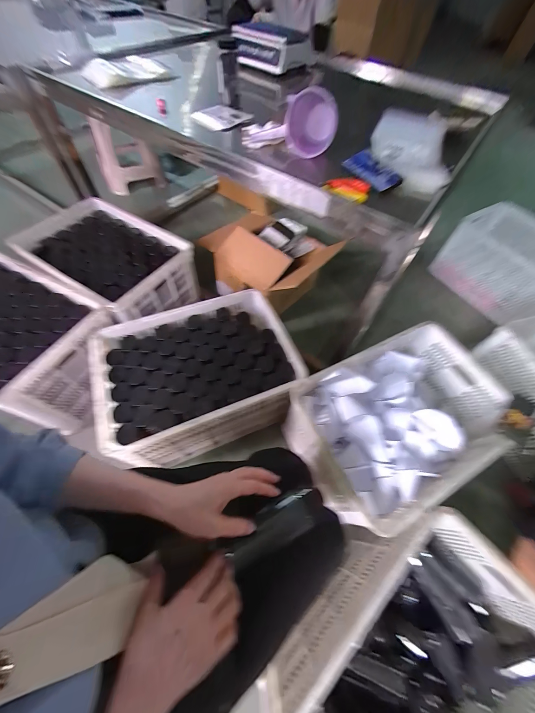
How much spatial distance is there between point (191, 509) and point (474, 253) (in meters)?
1.87

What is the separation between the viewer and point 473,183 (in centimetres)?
140.8

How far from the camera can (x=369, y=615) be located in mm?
523

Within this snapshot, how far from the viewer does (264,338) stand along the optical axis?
2.966 feet

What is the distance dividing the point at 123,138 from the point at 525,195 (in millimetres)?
2364

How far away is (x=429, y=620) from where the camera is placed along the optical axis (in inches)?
26.61

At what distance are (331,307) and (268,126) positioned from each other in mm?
860

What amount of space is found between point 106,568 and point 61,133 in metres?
1.96

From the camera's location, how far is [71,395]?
918 mm

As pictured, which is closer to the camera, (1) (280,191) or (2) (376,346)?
(1) (280,191)

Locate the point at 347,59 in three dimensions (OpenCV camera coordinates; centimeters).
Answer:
(37.8, -139.8, 119.4)

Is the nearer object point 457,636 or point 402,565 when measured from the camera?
point 402,565

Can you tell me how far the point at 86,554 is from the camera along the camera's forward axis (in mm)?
337

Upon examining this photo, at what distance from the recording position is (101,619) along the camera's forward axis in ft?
0.91

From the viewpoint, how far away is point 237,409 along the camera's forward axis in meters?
0.76

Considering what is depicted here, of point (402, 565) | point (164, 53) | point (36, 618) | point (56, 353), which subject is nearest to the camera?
point (36, 618)

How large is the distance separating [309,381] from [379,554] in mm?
492

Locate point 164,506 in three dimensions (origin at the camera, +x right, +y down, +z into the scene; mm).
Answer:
(-138, 201, 351)

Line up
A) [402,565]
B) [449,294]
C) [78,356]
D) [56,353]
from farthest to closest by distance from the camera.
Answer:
1. [449,294]
2. [78,356]
3. [56,353]
4. [402,565]

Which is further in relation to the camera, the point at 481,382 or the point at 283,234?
the point at 283,234

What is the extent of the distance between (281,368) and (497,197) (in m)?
1.66

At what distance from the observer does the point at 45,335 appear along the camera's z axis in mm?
870

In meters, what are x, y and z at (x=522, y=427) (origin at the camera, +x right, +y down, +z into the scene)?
(0.718, 0.198, 0.723)
